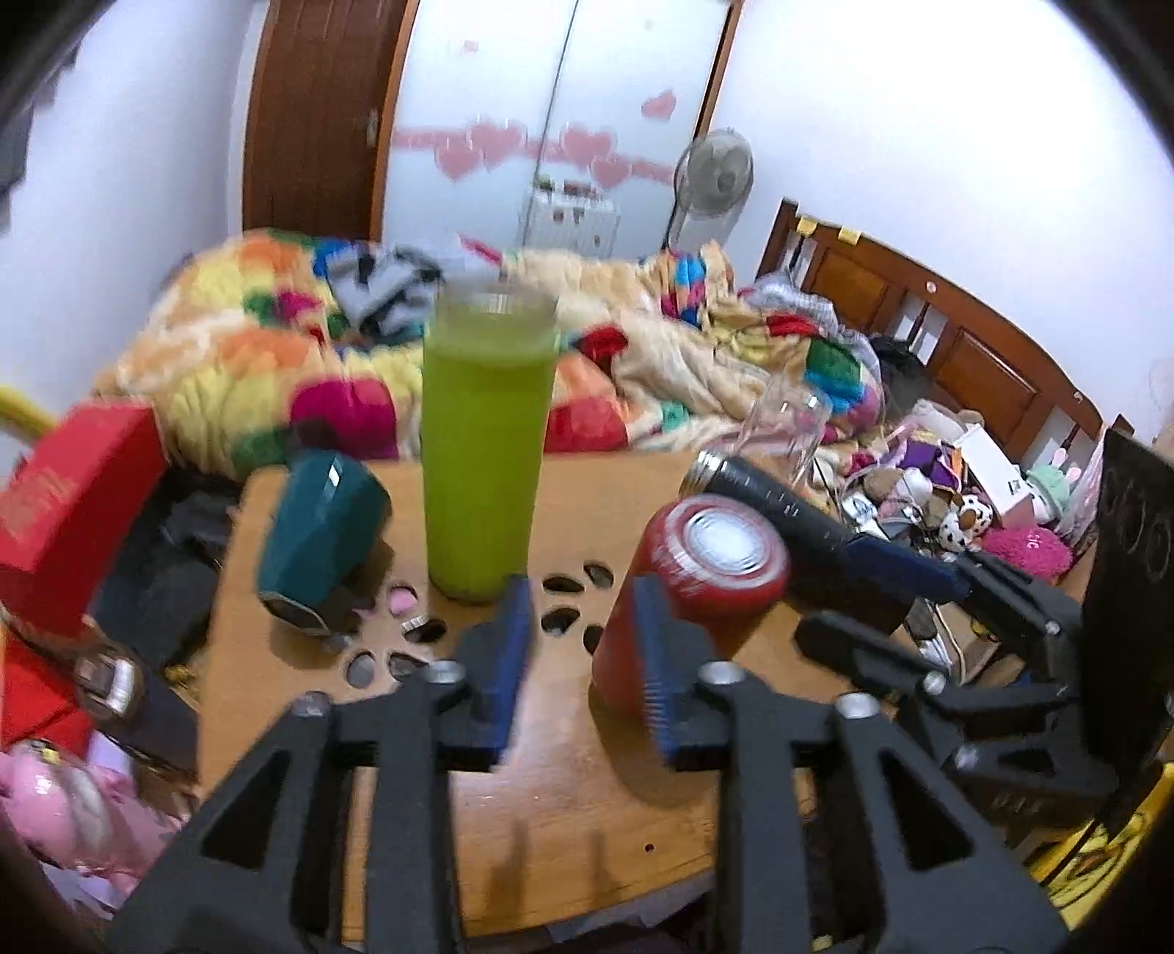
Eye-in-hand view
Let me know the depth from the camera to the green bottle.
17.2 centimetres
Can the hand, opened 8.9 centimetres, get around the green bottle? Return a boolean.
true
